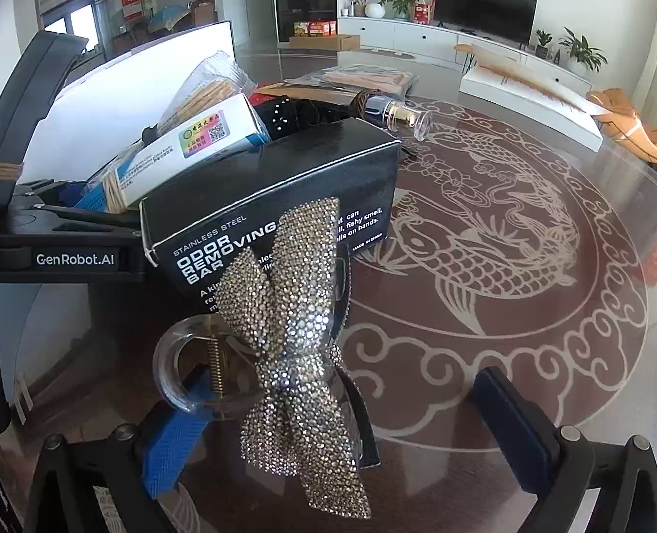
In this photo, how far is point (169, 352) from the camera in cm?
7.9

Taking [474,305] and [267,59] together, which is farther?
[267,59]

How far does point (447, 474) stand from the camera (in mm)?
86

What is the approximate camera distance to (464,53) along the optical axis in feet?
6.268

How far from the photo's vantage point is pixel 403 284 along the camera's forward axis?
140 millimetres

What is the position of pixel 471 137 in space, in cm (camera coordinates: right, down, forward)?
(12.9, -12.1, 23.5)

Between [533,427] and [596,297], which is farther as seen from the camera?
[596,297]

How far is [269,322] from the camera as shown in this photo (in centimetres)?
6.8

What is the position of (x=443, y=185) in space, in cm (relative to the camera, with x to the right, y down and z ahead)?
(7.7, -5.6, 18.8)

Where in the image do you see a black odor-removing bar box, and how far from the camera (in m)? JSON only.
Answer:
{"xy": [272, 200], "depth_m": 0.096}

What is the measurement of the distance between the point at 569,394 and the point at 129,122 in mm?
433

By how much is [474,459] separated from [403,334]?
6.2 centimetres

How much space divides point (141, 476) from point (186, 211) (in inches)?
3.12

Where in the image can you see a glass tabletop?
(511, 264)

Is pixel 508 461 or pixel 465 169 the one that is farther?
pixel 465 169

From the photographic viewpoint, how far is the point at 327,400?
0.207 ft

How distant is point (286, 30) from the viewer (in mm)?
2584

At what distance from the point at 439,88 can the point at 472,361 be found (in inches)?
14.10

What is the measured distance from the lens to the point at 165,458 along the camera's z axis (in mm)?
62

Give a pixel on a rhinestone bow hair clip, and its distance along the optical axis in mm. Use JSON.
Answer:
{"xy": [297, 337], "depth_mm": 66}
